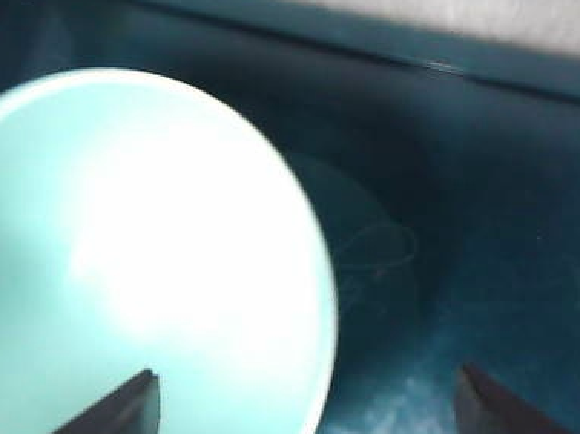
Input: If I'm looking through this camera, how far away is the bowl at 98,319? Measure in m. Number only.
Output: 0.218
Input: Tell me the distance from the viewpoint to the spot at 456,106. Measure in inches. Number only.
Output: 7.8
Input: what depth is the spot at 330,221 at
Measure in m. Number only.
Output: 0.205
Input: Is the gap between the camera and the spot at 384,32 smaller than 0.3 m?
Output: yes
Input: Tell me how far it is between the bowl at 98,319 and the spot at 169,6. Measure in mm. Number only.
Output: 103
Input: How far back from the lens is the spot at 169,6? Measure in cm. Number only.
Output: 22.7
